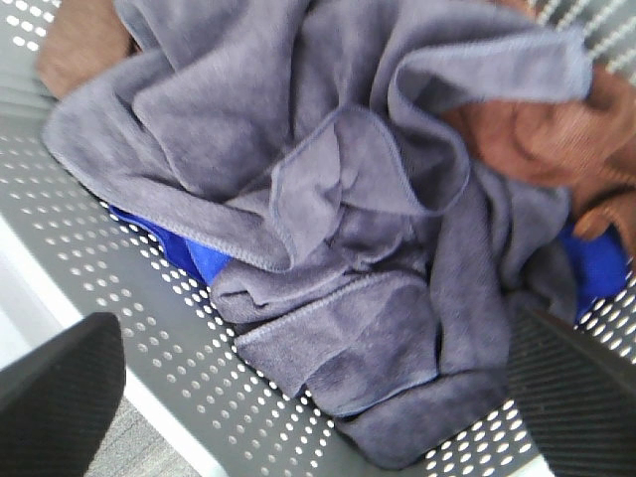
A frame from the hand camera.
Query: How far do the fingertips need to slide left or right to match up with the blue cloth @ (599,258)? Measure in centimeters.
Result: Maybe 14.6 centimeters to the right.
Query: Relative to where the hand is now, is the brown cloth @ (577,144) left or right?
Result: From what I can see, right.
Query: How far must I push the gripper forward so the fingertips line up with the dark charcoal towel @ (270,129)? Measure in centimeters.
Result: Approximately 19.8 centimeters.
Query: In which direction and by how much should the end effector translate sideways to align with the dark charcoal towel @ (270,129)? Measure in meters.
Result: 0.025 meters to the left, roughly.
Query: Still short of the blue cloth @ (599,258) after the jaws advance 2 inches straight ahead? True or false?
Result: True
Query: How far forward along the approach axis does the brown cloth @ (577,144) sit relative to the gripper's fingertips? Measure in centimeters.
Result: I'd say 12.0 centimeters.
